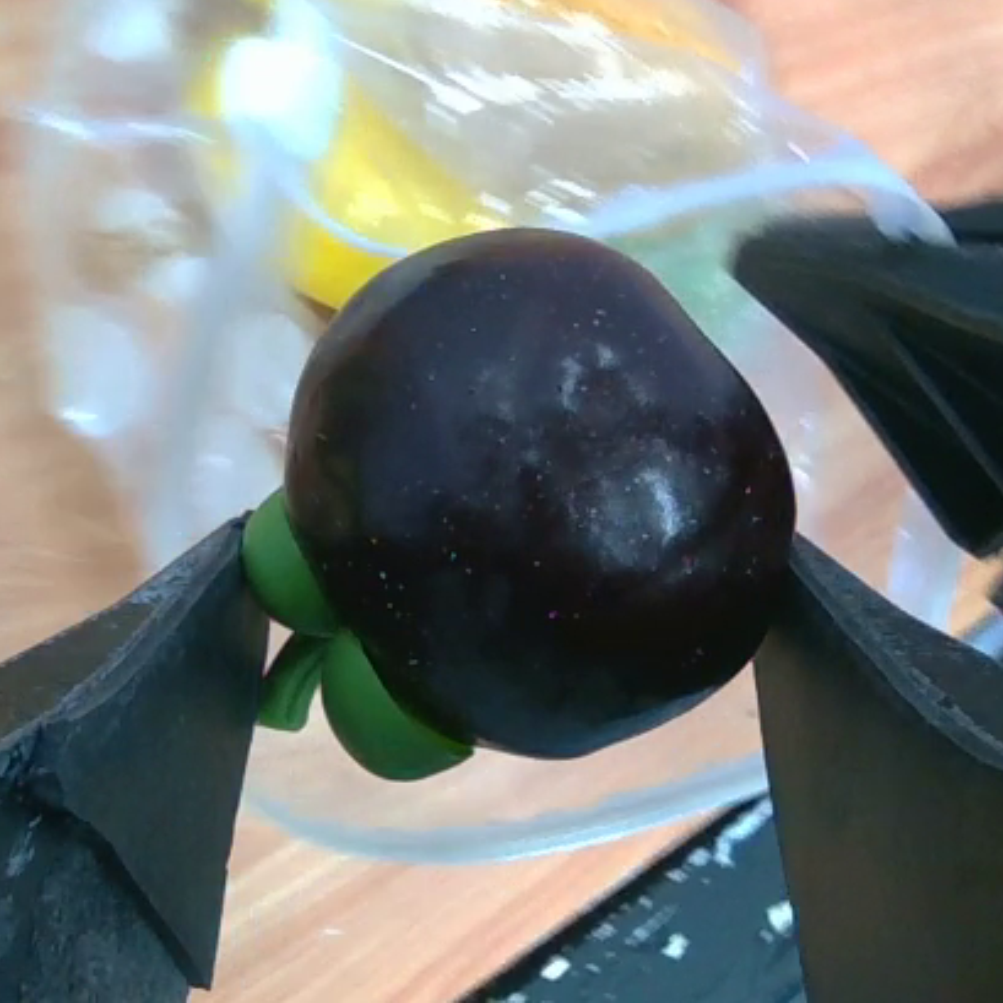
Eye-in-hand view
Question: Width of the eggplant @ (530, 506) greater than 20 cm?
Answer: no

